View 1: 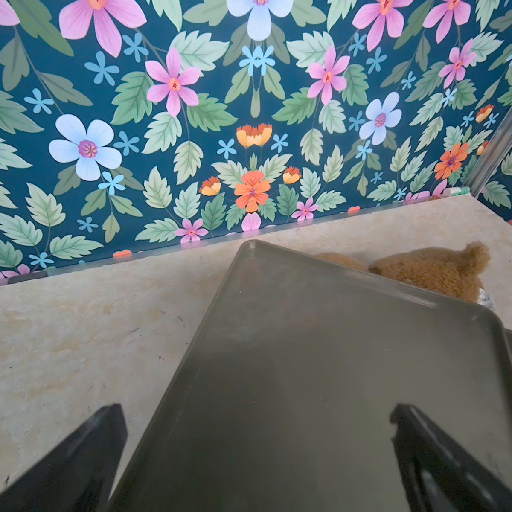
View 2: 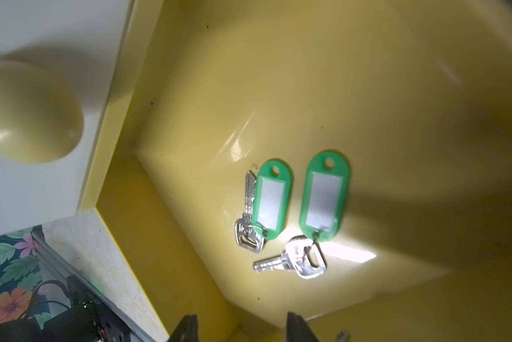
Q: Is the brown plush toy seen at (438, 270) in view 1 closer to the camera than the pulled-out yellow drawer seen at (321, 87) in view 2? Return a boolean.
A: false
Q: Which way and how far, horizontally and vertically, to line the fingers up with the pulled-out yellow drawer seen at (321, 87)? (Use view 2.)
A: right: 43 mm and up: 83 mm
